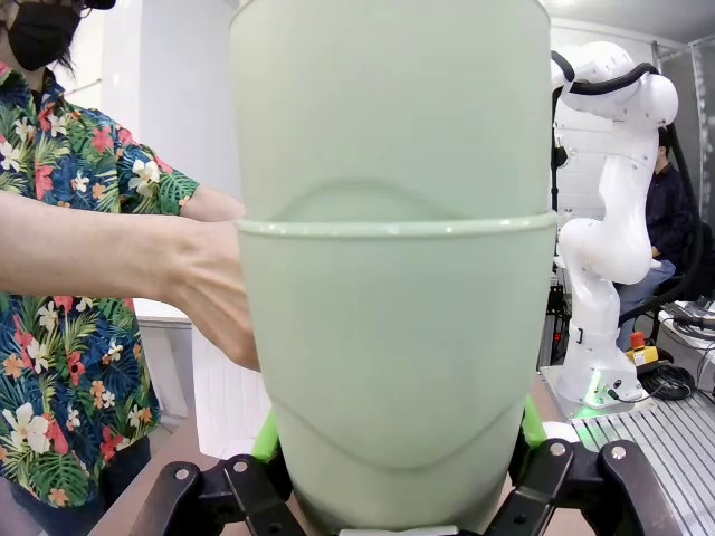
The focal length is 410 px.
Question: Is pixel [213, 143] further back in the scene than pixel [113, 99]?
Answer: Yes

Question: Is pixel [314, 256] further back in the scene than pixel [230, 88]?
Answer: No

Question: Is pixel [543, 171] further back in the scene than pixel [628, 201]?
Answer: No

